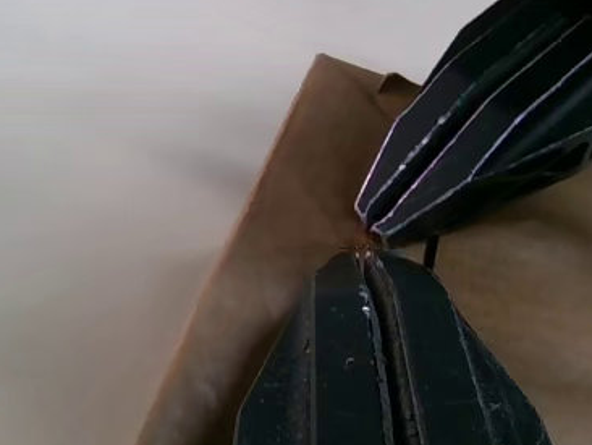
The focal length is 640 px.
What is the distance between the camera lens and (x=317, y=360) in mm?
66

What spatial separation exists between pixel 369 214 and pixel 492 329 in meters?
0.03

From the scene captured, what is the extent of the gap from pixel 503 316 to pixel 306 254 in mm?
34

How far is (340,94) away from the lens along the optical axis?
0.13 m

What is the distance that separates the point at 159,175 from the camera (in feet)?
0.57

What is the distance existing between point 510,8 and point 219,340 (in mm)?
75

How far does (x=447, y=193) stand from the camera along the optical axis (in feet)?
0.33

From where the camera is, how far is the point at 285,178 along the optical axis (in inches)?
4.49

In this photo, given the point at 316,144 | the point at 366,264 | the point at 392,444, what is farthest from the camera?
the point at 316,144

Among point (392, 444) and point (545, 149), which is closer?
point (392, 444)

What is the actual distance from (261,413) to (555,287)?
0.215ft

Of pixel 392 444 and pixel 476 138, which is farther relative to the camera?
pixel 476 138

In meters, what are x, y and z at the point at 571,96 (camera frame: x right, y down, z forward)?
(0.045, -0.020, 0.102)

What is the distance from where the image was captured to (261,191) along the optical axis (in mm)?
111

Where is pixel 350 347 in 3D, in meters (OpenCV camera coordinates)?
(0.006, 0.013, 0.068)

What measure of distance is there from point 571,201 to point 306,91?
5.6 centimetres

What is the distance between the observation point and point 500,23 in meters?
0.11

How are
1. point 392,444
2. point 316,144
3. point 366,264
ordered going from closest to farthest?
point 392,444 < point 366,264 < point 316,144

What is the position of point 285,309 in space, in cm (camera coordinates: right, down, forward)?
(-0.2, 1.3, 9.5)

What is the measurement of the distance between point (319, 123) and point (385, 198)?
0.082ft

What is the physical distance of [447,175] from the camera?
10.3cm

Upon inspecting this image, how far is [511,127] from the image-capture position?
0.333 ft

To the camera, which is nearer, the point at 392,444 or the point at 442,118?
the point at 392,444
